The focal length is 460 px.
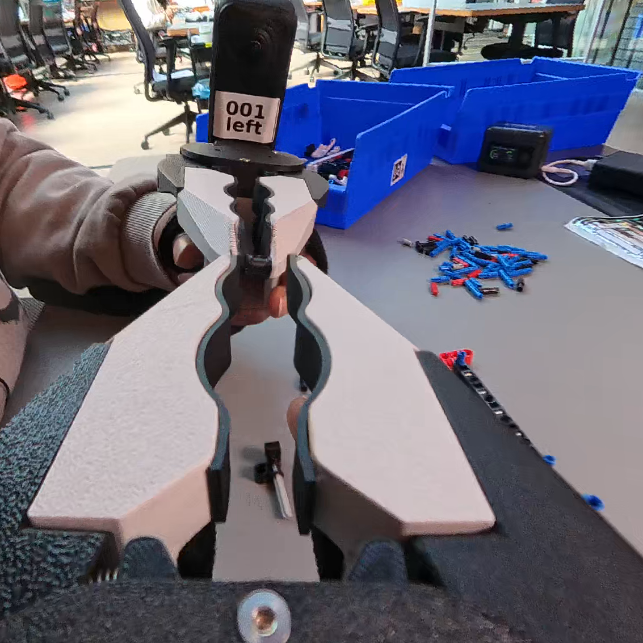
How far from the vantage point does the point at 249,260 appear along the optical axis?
6.35 inches

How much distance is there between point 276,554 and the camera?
0.217m

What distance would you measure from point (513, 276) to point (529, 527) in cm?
38.8

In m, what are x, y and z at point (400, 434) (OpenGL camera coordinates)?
(0.012, -0.018, -0.079)

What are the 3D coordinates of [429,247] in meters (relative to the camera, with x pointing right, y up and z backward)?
(0.102, 0.074, -0.461)

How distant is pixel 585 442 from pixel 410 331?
0.127 m

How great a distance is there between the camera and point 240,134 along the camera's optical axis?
0.279 metres

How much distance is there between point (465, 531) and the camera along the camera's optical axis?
0.067m

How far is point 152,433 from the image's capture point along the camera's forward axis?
0.074 metres

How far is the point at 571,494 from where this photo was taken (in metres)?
0.073

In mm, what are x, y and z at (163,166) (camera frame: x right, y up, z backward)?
(-81, 80, -221)

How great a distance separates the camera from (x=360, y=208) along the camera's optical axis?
507 millimetres

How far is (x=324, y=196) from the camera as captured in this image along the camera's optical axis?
0.228 metres

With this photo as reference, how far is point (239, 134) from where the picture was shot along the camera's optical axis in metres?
0.279

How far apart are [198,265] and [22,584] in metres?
0.223

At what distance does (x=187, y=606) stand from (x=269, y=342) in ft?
0.959
